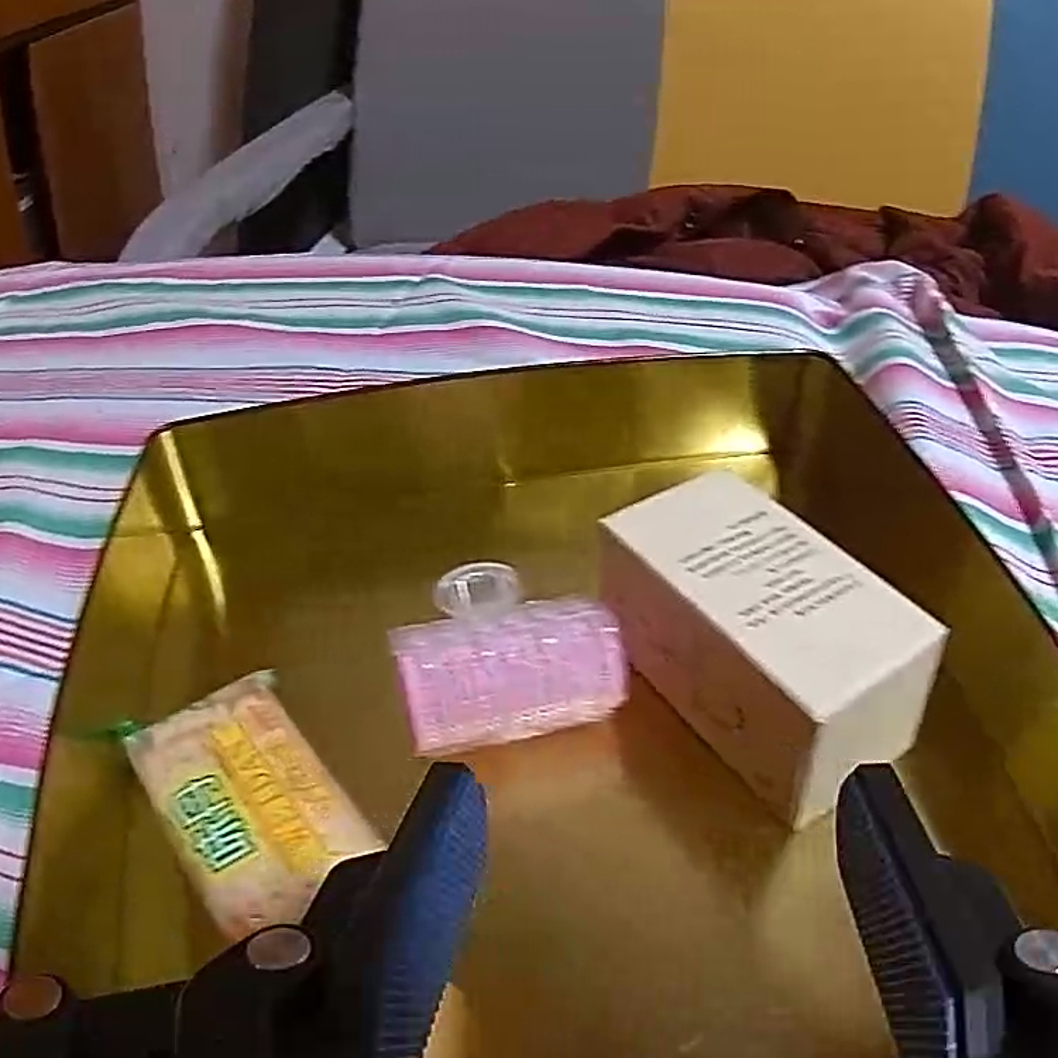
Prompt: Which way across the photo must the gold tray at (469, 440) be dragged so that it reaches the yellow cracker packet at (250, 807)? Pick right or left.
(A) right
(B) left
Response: B

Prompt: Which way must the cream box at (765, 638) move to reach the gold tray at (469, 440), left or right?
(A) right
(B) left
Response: B

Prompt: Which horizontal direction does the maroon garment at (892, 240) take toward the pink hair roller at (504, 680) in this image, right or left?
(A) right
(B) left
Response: B

